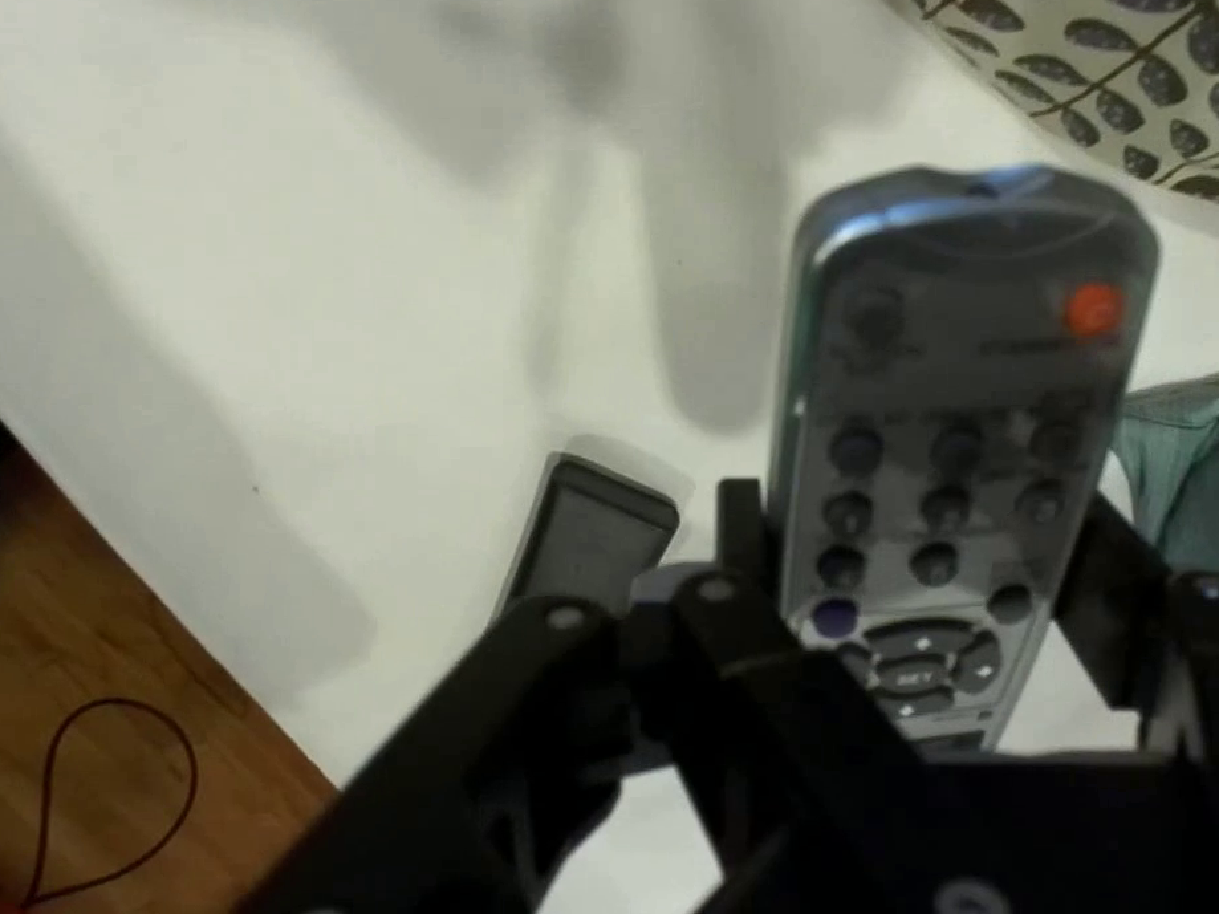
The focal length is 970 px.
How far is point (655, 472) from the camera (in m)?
0.38
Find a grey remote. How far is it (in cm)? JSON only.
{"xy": [971, 292], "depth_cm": 12.0}
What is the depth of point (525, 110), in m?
0.34
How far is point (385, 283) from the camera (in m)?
0.36
